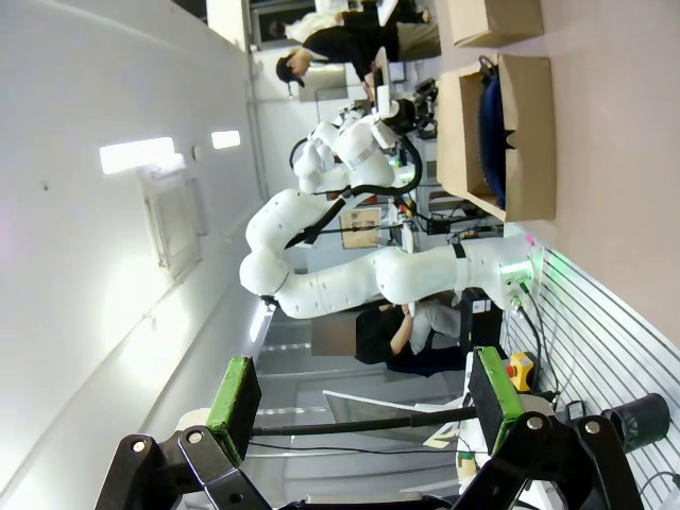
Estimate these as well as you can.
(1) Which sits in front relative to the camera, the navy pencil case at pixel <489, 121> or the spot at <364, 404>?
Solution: The navy pencil case at pixel <489, 121> is the nearer one.
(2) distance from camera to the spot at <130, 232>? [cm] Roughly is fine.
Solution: Close to 229 cm.
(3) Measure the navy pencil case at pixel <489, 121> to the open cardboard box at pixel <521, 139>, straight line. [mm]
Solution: Best guess: 61 mm.
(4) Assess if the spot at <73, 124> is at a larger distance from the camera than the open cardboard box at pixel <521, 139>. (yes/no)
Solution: yes
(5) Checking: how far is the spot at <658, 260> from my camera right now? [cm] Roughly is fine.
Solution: It's about 30 cm away.
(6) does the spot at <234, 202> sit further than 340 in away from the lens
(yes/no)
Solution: no
